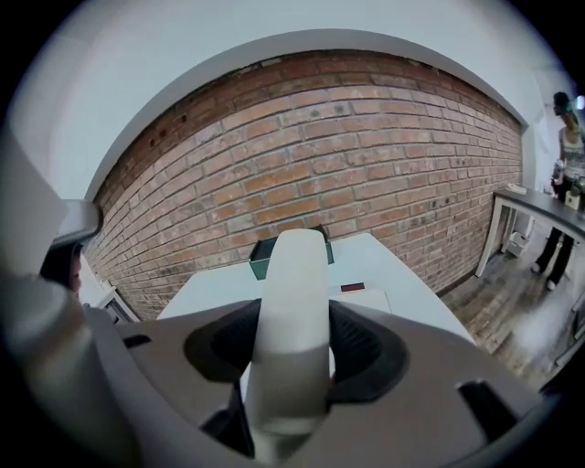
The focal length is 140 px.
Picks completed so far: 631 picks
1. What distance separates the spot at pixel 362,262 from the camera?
Roughly 365 mm
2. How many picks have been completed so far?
So far, 631 picks have been completed.
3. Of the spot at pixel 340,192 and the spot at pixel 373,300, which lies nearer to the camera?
The spot at pixel 373,300
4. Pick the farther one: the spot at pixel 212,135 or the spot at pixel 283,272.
The spot at pixel 212,135
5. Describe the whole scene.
A fisheye view looks past a gripper with a long, pale, rounded object in the middle toward a white table. A dark green container and a small dark red item are on the table, with a wide wall behind it. On the right, someone in a dark cap stands near another table.
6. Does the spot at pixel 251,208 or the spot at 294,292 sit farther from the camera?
The spot at pixel 251,208
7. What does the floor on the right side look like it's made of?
Wood or wood-look planks
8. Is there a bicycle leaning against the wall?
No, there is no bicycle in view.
